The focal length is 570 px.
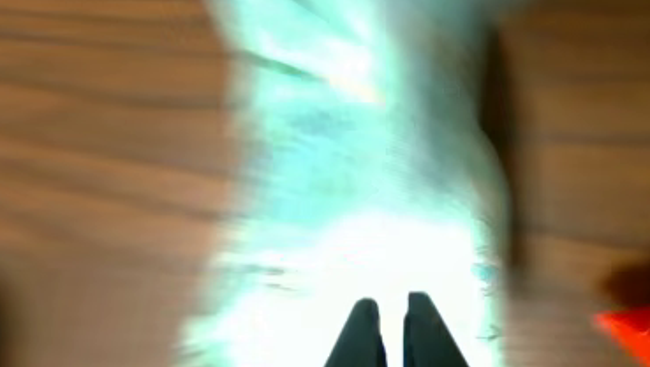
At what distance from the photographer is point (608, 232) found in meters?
0.154

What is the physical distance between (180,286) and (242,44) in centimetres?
8.3

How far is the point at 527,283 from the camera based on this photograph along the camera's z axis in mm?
165

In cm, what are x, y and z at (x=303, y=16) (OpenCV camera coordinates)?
(-0.6, -4.5, 15.3)

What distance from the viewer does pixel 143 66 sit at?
0.568ft

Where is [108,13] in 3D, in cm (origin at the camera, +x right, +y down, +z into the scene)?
(-6.3, -5.0, 17.1)

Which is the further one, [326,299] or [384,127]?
[326,299]

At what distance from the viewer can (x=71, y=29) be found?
0.175 metres

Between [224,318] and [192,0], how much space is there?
0.100 metres

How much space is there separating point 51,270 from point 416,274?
0.125 meters

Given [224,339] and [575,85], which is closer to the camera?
[575,85]

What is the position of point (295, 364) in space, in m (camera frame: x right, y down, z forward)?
(-0.009, 0.058, 0.192)

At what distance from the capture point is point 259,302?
0.187m

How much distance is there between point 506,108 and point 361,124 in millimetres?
40

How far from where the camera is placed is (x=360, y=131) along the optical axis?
0.157m

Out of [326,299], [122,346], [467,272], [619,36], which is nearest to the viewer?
[619,36]

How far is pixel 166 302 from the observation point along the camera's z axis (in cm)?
19.8

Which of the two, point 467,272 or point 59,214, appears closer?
point 467,272

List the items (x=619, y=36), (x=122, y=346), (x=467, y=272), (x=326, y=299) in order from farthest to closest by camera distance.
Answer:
(x=122, y=346), (x=326, y=299), (x=467, y=272), (x=619, y=36)

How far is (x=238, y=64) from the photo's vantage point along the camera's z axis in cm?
16.5

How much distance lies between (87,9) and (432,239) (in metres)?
0.121

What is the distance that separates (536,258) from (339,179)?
0.201 feet

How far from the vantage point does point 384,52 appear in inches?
5.78
